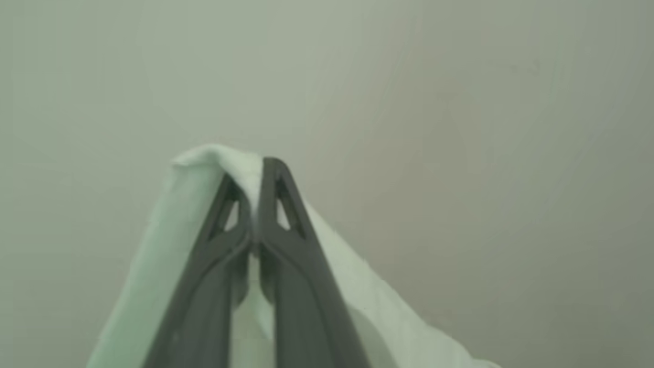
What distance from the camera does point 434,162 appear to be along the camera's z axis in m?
0.571

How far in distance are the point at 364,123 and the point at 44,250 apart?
1.169ft

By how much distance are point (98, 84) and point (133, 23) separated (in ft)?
0.206

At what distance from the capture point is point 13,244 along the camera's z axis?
36.6cm

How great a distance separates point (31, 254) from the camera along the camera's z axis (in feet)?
1.236

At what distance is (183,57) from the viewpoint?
0.390m

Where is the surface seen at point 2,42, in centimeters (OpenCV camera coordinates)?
(-26.5, -11.6, 31.5)

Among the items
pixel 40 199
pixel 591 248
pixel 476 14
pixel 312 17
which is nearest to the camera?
pixel 40 199

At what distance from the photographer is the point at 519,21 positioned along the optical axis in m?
0.564

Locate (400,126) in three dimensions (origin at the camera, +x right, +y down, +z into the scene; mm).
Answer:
(83, -67, 531)

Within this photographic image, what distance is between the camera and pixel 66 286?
0.402 meters

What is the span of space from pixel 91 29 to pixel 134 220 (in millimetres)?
183

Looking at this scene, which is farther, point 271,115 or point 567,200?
point 567,200

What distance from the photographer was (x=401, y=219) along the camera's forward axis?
57.5cm

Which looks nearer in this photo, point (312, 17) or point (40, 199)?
point (40, 199)

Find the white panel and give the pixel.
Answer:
[394,343]

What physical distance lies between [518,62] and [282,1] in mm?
324

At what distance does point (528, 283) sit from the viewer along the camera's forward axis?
73.1 centimetres
